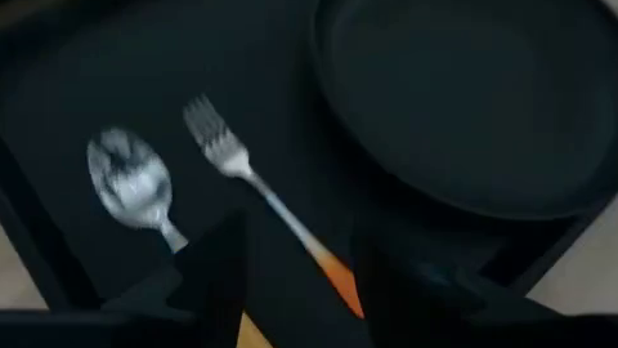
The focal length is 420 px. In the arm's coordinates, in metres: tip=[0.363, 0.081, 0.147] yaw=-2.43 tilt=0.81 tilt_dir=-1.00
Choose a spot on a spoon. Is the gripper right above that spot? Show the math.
Spoon: at (129, 178)
Where the gripper would land: (251, 304)
Gap right in the picture ≈ -0.077 m
Gap up in the picture ≈ 0.072 m
Picture right, in the arm's axes = (cos(yaw), sin(yaw)) = (cos(-2.43), sin(-2.43)) = (-0.757, -0.653)
Picture up, in the arm's axes = (-sin(yaw), cos(yaw)) = (0.653, -0.757)
Move = gap right · picture right + gap up · picture up = -0.077 · (-0.757, -0.653) + 0.072 · (0.653, -0.757) = (0.105, -0.004) m
New position = tip + move = (0.363, 0.081) + (0.105, -0.004) = (0.468, 0.077) m
Length of the move = √(0.105² + (-0.004)²) = 0.105 m
Lined up (within 0.02 m)? 0.105 ≥ 0.02, so no
